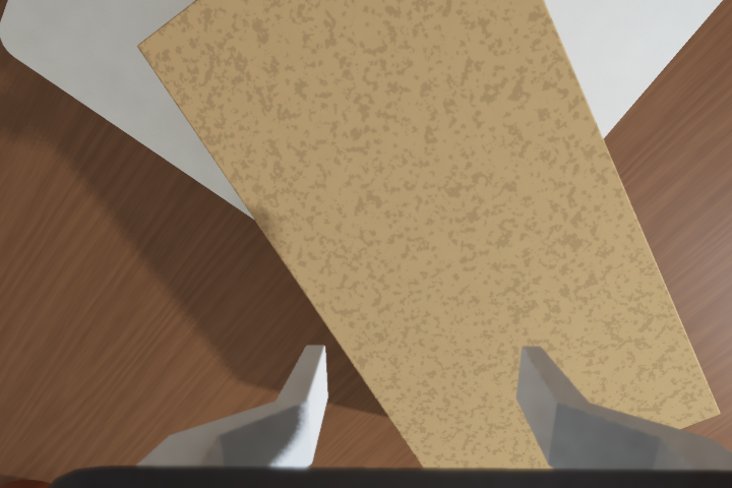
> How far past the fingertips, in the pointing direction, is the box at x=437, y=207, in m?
Around 0.037 meters.
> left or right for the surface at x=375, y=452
Left.
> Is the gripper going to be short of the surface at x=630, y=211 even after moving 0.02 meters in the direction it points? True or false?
True.
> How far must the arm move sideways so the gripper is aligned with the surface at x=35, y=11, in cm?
Left: 17.6 centimeters.
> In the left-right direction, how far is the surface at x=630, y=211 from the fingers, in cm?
Right: 7.6 centimeters.
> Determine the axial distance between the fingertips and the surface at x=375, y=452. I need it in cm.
Around 9.2 centimeters.
